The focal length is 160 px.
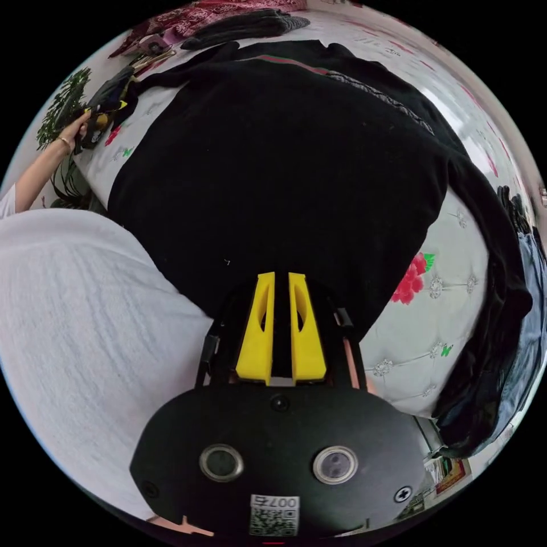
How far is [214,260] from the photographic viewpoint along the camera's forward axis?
22.1 centimetres

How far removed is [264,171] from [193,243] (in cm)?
14.5

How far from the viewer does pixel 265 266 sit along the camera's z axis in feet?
0.689

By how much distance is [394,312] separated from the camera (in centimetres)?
20.9

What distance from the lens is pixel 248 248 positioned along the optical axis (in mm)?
211

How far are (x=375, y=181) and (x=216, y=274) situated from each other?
26.6 centimetres

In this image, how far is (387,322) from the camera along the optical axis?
212mm

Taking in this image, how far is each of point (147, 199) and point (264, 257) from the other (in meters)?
0.243

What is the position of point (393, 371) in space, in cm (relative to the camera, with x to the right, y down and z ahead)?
(23.2, 17.2, 22.2)

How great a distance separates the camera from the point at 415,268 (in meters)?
0.195

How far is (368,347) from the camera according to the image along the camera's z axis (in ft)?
0.726

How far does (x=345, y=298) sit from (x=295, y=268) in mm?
80

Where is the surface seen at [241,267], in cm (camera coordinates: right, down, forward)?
(-4.0, -1.8, 21.7)

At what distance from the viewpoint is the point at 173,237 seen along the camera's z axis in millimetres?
224

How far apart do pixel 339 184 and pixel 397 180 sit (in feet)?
0.329

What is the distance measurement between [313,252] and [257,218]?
8.5 centimetres

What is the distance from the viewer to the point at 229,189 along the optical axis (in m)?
0.201

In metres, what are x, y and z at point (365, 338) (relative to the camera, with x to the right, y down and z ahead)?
(0.150, 0.092, 0.219)
